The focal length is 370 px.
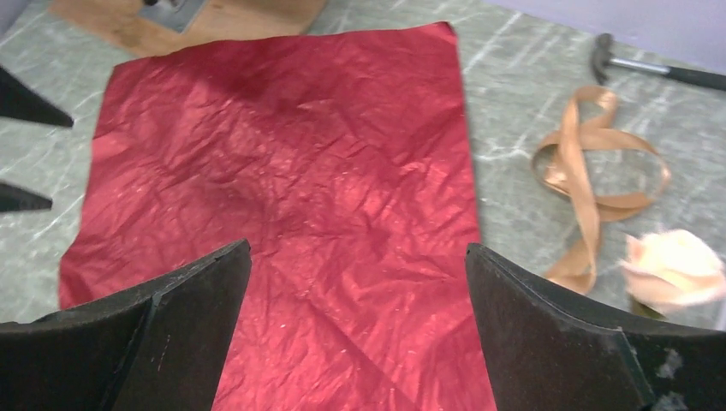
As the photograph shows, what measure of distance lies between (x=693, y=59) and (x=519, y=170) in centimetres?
25.8

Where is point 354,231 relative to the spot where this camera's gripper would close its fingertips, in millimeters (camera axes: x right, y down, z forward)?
(-13, 15, 306)

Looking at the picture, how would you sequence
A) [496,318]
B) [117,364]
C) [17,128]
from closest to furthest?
[117,364], [496,318], [17,128]

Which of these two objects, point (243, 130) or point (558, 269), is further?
point (243, 130)

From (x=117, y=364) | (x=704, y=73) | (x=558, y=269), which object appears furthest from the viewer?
(x=704, y=73)

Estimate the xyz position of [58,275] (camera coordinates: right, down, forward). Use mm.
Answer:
(-420, 96, 496)

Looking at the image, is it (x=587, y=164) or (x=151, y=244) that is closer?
(x=587, y=164)

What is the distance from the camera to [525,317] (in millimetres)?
91

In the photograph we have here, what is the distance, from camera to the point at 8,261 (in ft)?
1.679

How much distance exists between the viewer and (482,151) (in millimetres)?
463

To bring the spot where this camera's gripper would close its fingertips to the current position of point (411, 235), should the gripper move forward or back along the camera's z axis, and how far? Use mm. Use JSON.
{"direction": "forward", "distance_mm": 295}

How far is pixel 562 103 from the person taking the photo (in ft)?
1.532

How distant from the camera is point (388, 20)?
1.757 ft

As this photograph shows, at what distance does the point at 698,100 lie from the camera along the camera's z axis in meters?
0.445

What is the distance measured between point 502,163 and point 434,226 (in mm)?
116

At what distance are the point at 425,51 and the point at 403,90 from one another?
0.216ft

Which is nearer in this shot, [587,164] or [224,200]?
[587,164]

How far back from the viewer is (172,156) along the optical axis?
520mm

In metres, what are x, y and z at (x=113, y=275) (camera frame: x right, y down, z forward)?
(-0.327, 0.091, 0.470)

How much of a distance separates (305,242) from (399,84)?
0.805ft

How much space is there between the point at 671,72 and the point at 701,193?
0.154 m

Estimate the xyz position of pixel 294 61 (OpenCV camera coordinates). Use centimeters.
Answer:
(-10.6, -20.3, 52.7)

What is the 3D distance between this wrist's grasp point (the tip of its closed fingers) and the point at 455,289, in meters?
0.294

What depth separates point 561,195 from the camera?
0.436m

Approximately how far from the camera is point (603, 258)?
41.1cm

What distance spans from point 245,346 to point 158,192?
0.245m

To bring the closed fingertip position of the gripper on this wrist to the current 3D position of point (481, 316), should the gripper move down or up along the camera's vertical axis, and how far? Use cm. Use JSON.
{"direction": "down", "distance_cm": 2.0}
